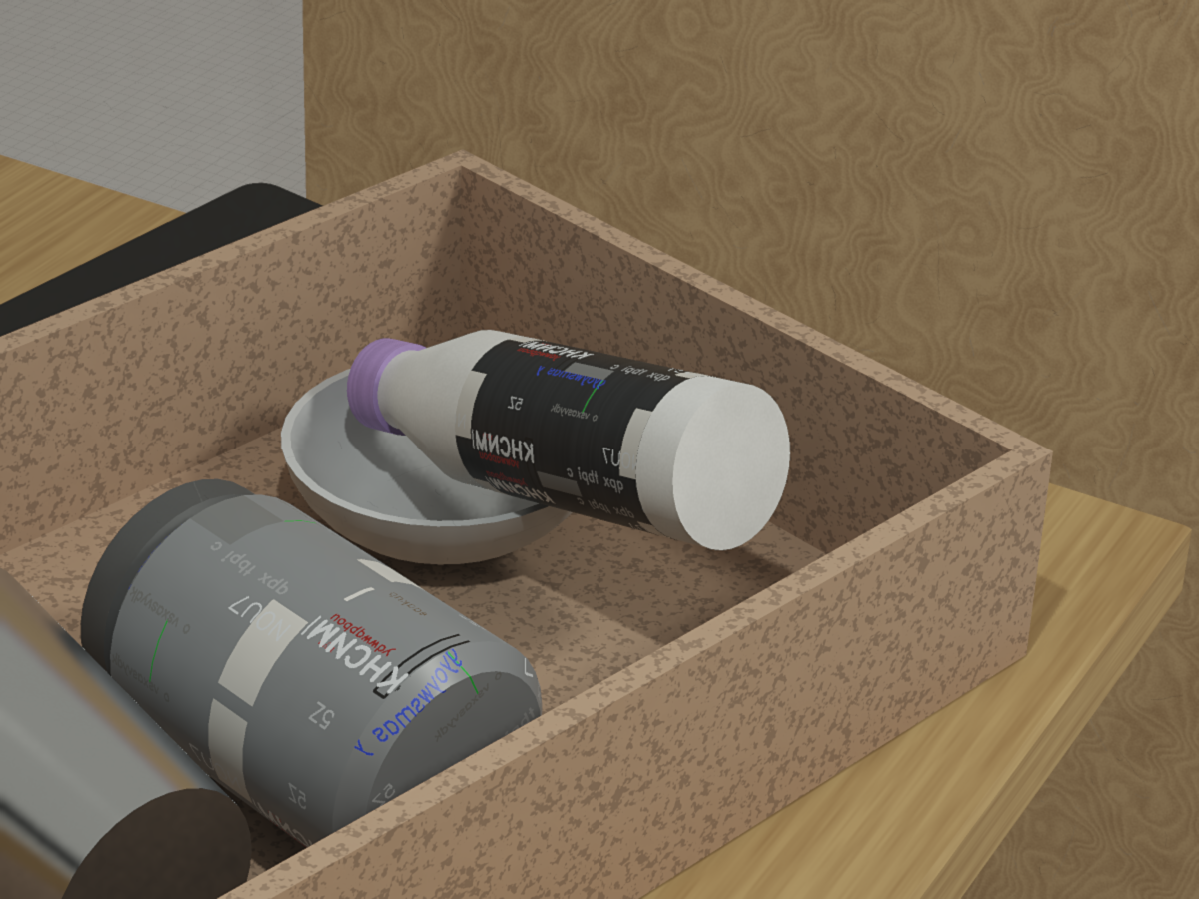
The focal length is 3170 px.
Operator: For the log: distance between the bottle located at (584,432) and the jar located at (294,657), in centimetres? Number only.
Robot: 12.8
Operator: I'm trying to tell which is farther from the camera, point (314,186) or the jar located at (294,657).
Robot: point (314,186)
Operator: farther from camera: point (727,263) than point (108,325)?
Robot: yes
Operator: How far is point (817,524) located from point (75,301), in centimetres? Number only.
Robot: 30.1
Operator: Between point (75,301) and the bottle located at (584,432), which is at greater depth?
Robot: point (75,301)
Operator: Depth reading at point (817,524), in centimetres? Number only.
Robot: 101.9
Operator: the depth at point (281,463), in centimetres? Number only.
Robot: 105.5
Operator: From this vantage point, how far off is point (288,478), in centimetres? Number only.
Robot: 104.8
